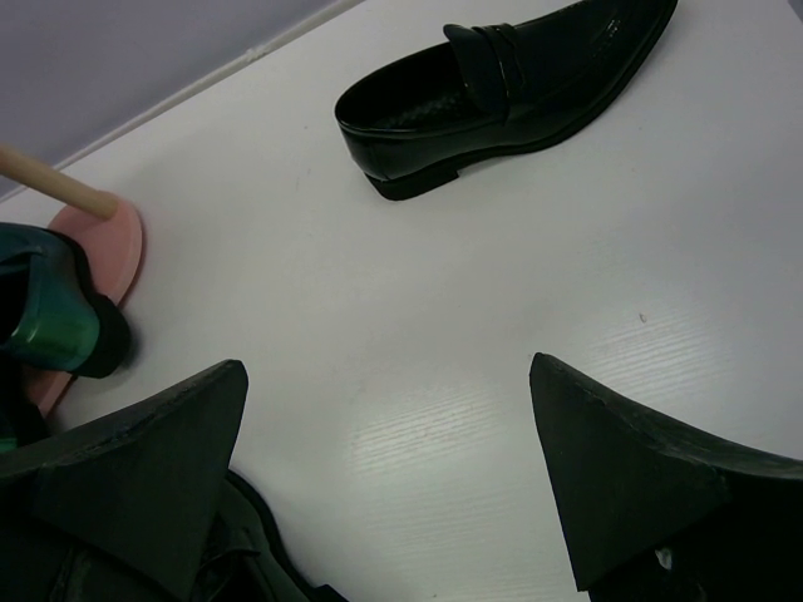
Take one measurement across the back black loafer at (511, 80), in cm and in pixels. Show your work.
True size ≈ 28.8 cm
Edge pixels: (346, 141), (667, 24)
Size in the image = √((667 − 346)² + (141 − 24)²) = 342 px
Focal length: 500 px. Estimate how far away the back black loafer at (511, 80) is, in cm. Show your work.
Distance = focal length × true size ÷ size in the image = 500 × 28.8 ÷ 342 = 42.1 cm
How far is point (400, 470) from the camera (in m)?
0.417
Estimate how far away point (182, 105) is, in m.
0.654
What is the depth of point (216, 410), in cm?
12.4
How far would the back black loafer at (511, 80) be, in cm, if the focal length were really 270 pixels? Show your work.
Distance = focal length × true size ÷ size in the image = 270 × 28.8 ÷ 342 = 22.7 cm
